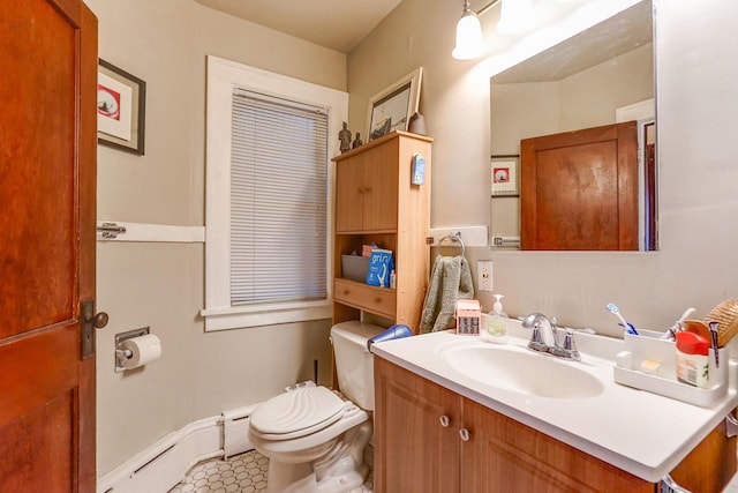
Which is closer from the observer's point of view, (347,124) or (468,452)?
(468,452)

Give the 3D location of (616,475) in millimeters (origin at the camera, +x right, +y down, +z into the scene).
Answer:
(403, 372, 542)

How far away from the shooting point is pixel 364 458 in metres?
1.70

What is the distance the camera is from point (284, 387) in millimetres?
2066

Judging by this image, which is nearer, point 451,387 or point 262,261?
point 451,387

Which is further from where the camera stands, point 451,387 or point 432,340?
point 432,340

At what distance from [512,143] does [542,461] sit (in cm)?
102

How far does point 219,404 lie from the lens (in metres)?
1.86

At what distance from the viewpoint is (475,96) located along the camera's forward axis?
4.56ft

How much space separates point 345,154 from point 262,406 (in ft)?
4.41

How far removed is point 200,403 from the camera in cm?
180

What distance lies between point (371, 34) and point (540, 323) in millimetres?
1931

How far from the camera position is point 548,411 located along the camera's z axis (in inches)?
25.7

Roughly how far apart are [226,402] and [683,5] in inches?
96.0

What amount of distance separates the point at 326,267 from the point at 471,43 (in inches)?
58.4

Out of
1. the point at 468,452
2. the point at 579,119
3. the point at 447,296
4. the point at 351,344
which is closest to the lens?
the point at 468,452

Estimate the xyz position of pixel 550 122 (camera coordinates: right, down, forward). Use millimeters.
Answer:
(624, -424, 1142)

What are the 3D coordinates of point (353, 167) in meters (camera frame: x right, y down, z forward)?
(-0.09, -0.43, 1.82)

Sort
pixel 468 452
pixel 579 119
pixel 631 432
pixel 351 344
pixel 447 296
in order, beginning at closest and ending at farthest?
pixel 631 432 → pixel 468 452 → pixel 579 119 → pixel 447 296 → pixel 351 344

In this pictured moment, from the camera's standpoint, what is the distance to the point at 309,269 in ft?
7.11

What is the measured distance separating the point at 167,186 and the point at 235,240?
0.45 m

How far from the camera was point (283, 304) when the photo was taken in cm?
206

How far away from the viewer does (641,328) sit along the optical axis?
925 mm
